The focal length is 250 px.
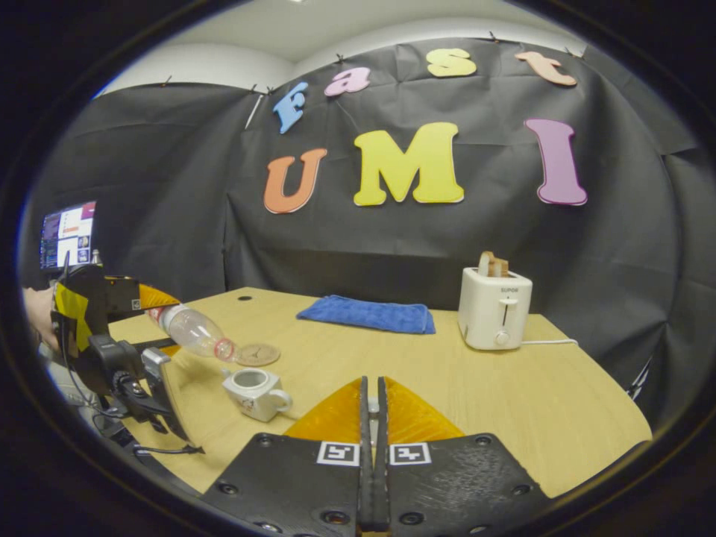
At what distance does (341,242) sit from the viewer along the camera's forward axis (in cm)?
79.9

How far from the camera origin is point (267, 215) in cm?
97.6

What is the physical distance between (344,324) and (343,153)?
2.266 ft

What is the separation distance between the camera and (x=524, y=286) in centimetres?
34.9

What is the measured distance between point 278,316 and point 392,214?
482 mm

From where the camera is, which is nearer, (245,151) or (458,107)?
(458,107)

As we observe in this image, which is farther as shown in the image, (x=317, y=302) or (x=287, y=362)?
(x=317, y=302)

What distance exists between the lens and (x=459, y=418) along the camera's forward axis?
0.220m

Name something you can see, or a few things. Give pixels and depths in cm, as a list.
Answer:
- round wooden table [493, 403]: 23.5 cm
- cork coaster [258, 353]: 39.9 cm
- open white ceramic teapot [255, 391]: 20.8 cm

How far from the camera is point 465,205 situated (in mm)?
573

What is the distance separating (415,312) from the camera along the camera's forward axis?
609 millimetres

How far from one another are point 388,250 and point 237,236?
0.794 m

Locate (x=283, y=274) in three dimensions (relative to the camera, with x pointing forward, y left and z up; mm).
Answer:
(938, 305, -25)

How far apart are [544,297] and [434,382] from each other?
1.488 ft

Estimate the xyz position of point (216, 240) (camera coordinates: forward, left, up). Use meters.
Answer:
(1.060, 0.731, 0.166)

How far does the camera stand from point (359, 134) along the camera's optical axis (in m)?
0.754

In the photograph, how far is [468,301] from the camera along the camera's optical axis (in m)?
0.456
